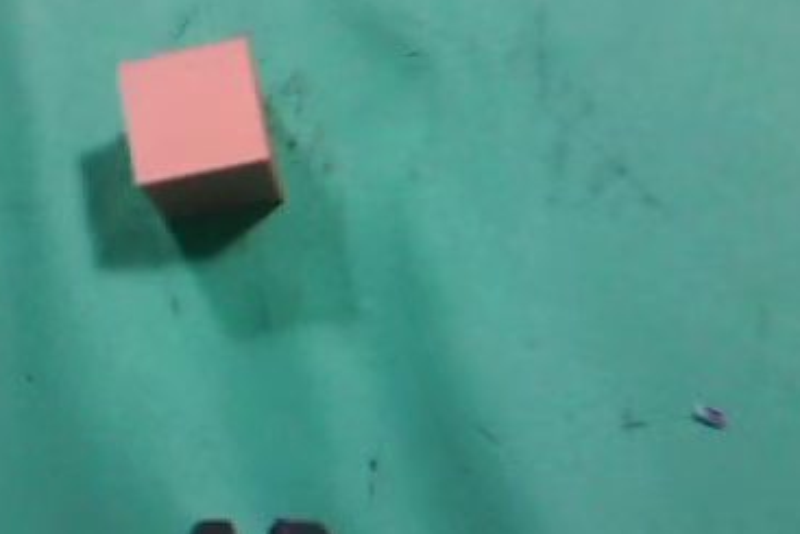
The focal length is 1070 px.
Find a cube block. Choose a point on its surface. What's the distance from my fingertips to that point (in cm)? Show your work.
Where the fingertips would meet: at (249, 522), depth ≈ 12.1 cm
Cube block: at (195, 107), depth ≈ 24.3 cm
Forward = object depth - fingertip depth = 24.3 - 12.1 = 12.2 cm
Right of the fingertips ≈ -1.4 cm
Down from the fingertips ≈ -6.9 cm
Distance = √(forward² + right² + down²) = √(12.2² + (-1.4)² + (-6.9)²) = 14.1 cm
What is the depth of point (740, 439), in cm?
23.8
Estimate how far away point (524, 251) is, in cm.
25.3
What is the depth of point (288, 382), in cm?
25.5
